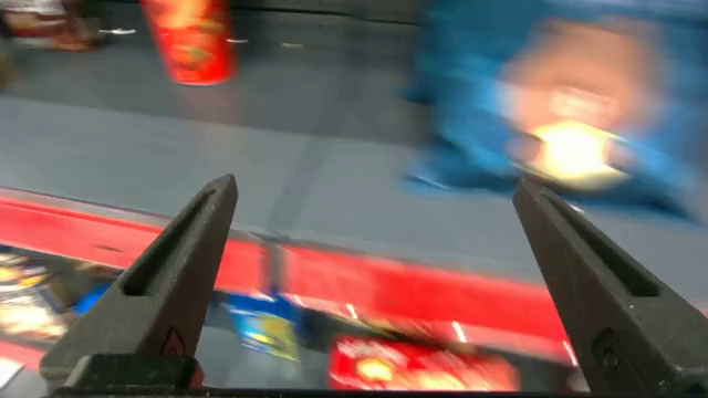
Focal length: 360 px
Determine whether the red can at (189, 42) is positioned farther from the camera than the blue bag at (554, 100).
Yep

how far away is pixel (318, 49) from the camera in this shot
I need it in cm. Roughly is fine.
About 47 cm

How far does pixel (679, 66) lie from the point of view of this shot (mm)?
About 235 mm

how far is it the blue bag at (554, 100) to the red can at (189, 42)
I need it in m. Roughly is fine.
About 0.36 m

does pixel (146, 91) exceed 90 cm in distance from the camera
Nope

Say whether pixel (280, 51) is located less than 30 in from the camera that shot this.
Yep

